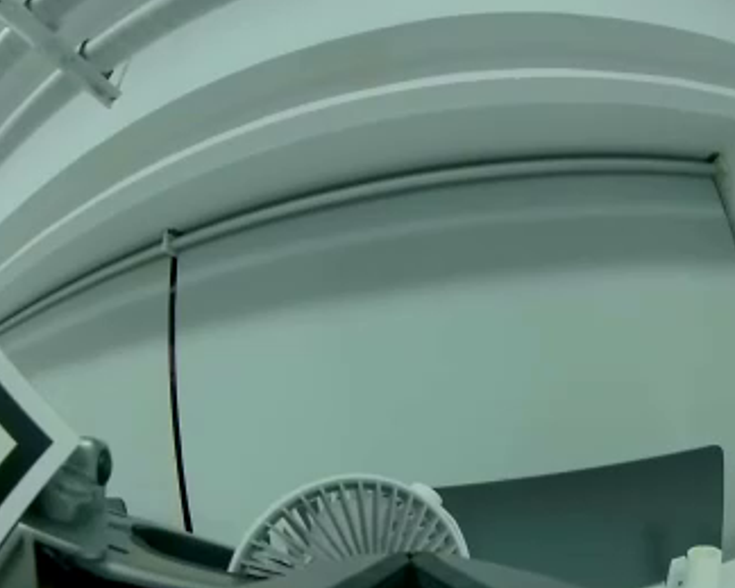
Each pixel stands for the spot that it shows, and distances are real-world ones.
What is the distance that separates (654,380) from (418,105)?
87.3 cm

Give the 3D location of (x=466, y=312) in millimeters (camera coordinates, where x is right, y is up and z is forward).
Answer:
(239, -39, 819)

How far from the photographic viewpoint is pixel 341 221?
0.994 m

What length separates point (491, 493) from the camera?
0.444 metres

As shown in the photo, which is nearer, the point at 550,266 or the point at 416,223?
the point at 550,266

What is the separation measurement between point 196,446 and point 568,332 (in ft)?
3.490

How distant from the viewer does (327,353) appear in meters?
0.875

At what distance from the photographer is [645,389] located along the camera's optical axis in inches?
25.34

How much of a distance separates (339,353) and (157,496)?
755mm

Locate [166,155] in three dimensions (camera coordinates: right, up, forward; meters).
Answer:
(-0.615, 0.447, 1.024)

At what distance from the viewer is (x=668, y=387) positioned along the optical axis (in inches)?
24.76

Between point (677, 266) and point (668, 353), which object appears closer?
point (668, 353)

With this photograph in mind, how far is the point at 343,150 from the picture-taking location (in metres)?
0.904

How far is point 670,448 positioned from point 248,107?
1.437 meters

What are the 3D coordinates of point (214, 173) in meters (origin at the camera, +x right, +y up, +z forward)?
(-0.408, 0.332, 0.922)

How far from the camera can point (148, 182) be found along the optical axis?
973 mm

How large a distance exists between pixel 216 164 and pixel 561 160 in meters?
0.911

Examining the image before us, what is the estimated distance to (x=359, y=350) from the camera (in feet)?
2.806

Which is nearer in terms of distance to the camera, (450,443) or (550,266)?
(450,443)

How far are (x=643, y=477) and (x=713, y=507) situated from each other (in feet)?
0.566

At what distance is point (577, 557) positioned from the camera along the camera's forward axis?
0.375 m
